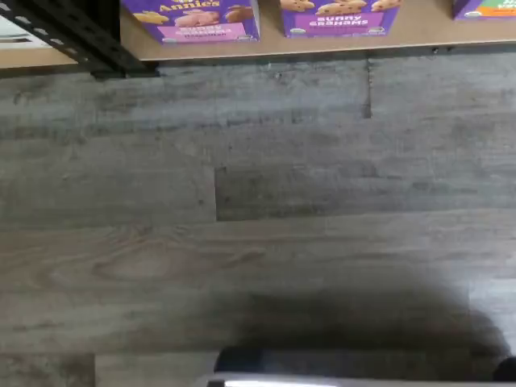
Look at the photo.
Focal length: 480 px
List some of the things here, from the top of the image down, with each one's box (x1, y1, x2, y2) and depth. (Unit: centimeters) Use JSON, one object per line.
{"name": "purple snack box", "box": [123, 0, 260, 44], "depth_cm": 57.8}
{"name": "purple snack box", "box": [281, 0, 402, 38], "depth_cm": 59.6}
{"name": "black metal shelf frame", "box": [0, 0, 158, 78], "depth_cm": 56.7}

